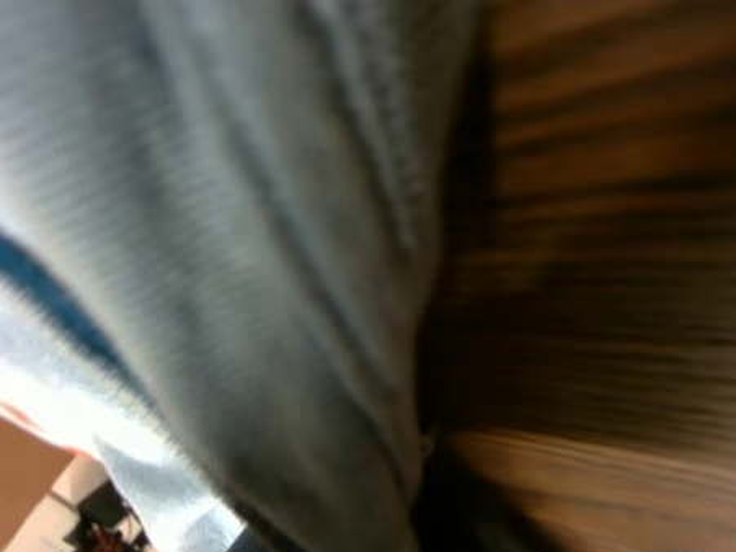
The grey garment at pixel (190, 141), relative to the gripper: left side or right side?
left

Estimate depth: the grey garment at pixel (190, 141). [inches] Digits only.
2

